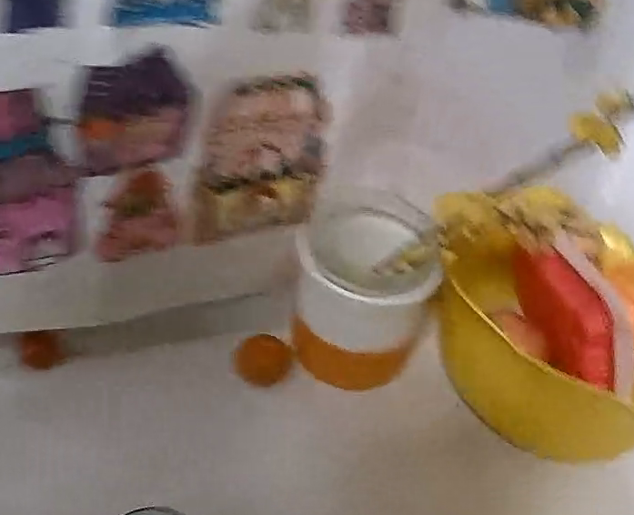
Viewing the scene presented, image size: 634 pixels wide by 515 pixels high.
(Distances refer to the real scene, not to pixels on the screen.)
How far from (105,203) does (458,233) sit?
18.7 centimetres

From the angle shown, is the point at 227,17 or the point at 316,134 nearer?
the point at 227,17

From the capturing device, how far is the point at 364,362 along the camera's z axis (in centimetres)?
41.8

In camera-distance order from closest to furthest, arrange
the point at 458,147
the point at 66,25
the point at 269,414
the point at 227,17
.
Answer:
1. the point at 66,25
2. the point at 227,17
3. the point at 269,414
4. the point at 458,147

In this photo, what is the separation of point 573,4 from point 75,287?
38.3cm

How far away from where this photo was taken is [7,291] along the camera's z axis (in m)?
0.346

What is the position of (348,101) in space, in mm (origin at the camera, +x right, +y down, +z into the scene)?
(21, -93, 399)

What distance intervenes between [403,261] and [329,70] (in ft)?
0.379

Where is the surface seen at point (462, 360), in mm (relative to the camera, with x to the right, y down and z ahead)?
(90, 60, 408)

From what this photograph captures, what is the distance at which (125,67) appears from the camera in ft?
1.037

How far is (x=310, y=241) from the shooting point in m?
0.410

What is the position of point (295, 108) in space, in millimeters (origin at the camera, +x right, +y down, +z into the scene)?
(-10, -85, 382)

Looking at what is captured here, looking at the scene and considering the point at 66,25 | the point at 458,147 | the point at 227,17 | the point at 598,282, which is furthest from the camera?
the point at 458,147

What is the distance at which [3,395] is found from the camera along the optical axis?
0.384 metres

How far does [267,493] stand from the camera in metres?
0.369

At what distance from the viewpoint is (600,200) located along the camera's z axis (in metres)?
0.546

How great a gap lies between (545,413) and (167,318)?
0.245 metres

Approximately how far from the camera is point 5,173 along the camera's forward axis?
1.024ft

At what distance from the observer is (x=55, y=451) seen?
36.7 cm

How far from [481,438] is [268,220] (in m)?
0.196

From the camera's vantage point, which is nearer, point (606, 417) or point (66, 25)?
point (66, 25)

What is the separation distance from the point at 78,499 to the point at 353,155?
26.0 cm

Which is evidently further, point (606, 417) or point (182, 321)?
point (182, 321)
